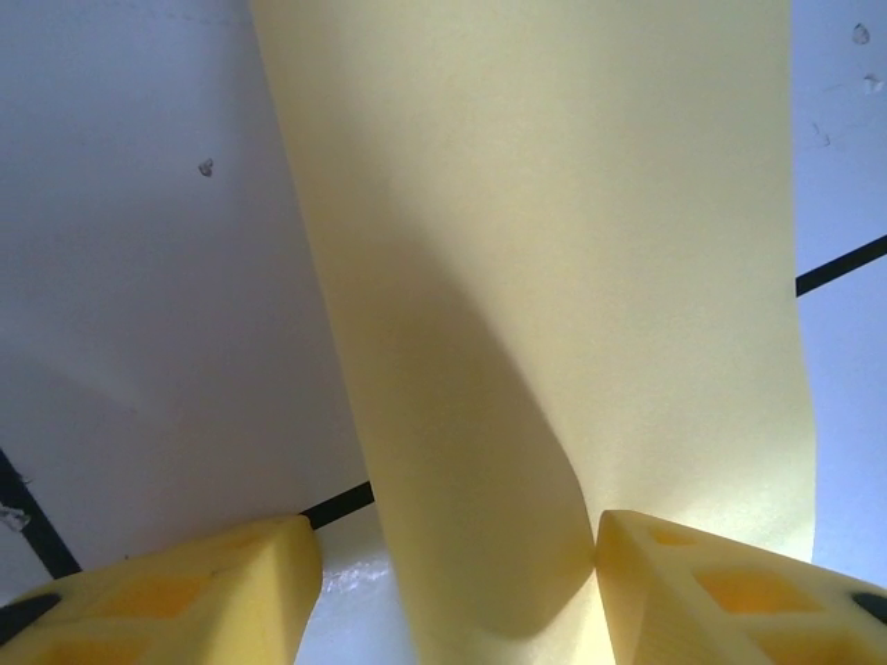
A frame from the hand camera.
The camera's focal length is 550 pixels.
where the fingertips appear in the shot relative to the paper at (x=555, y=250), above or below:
below
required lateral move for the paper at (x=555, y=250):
right
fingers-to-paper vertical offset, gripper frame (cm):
4.4 up
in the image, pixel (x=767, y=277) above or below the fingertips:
above
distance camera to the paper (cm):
9.4
